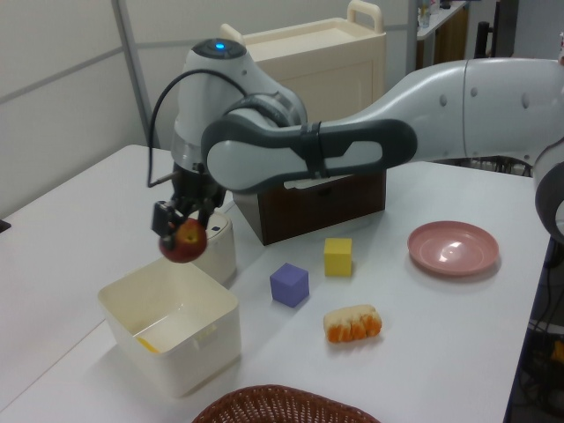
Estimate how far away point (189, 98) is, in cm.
70.6
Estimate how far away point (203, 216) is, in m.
0.931
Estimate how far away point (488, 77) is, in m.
0.570
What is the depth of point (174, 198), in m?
0.832
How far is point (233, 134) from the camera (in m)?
0.623
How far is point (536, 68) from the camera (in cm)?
56.2
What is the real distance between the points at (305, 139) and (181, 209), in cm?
30.7
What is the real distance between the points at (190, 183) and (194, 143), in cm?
7.5
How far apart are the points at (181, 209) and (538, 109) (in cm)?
51.8
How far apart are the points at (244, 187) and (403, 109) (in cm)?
20.6
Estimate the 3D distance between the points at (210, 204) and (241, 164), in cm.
27.4
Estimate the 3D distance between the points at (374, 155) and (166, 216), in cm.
35.9
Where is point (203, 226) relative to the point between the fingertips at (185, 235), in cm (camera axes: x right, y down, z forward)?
2.7, -1.6, 2.2
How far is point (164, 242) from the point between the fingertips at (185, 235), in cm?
5.4
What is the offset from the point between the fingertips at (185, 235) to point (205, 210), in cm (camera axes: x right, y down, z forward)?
3.5, -4.4, 0.0
